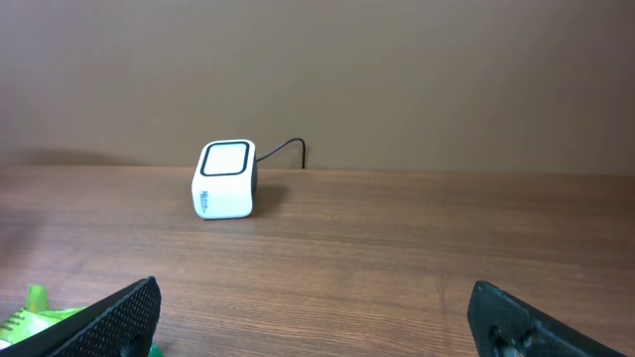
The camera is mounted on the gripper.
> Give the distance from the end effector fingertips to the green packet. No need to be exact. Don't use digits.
thirty-two centimetres
